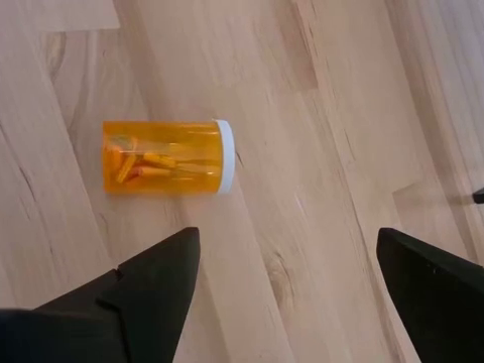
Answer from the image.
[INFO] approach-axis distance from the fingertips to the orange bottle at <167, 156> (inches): 3
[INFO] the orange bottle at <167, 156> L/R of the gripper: left
